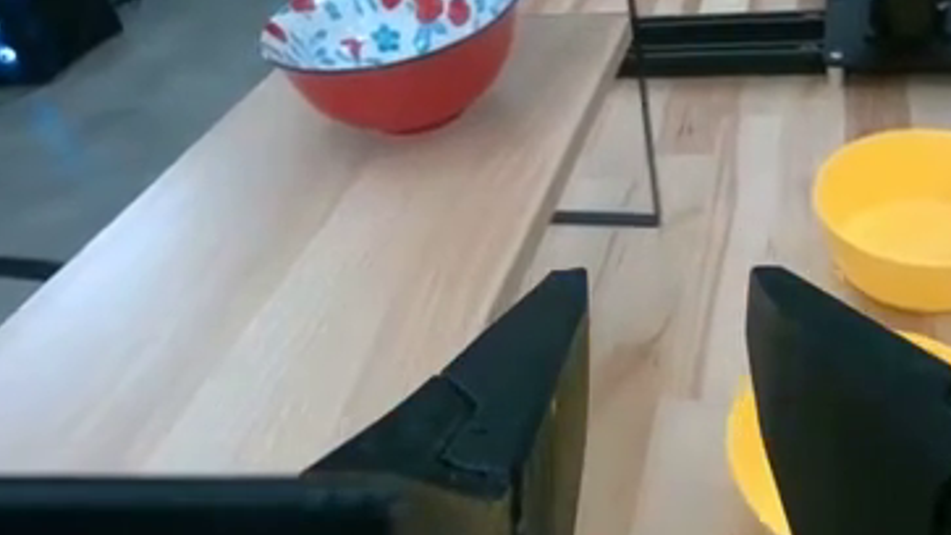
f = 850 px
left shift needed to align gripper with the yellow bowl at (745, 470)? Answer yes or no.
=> No
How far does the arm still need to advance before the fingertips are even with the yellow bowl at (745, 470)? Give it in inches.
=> 7.2 inches
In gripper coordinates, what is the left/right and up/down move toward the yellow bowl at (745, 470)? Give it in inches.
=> 1.9 inches right and 7.0 inches down
